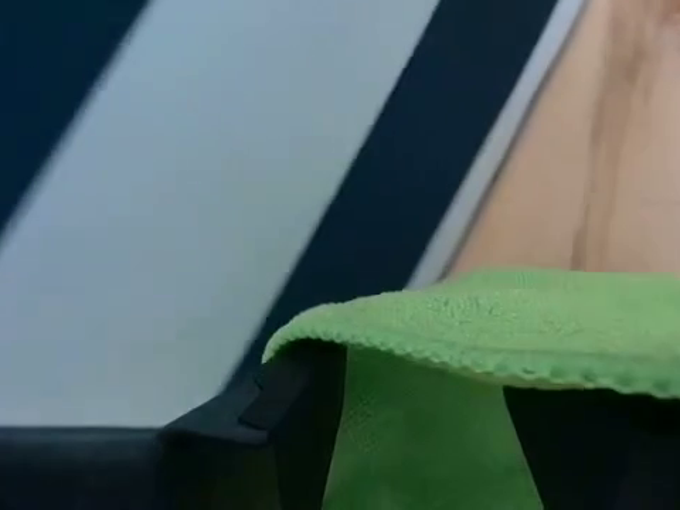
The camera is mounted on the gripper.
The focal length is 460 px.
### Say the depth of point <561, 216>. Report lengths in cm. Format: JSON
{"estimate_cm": 17.7}

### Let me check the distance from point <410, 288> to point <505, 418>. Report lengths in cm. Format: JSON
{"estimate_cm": 7.2}

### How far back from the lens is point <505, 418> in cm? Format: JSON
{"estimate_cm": 11.5}

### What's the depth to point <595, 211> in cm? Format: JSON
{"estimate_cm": 16.8}

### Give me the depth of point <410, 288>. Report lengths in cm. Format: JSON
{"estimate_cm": 17.9}

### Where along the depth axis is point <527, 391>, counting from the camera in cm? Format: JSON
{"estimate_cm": 8.5}

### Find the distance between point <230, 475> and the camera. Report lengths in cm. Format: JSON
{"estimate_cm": 4.4}

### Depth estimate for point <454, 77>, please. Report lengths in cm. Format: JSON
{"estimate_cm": 16.0}

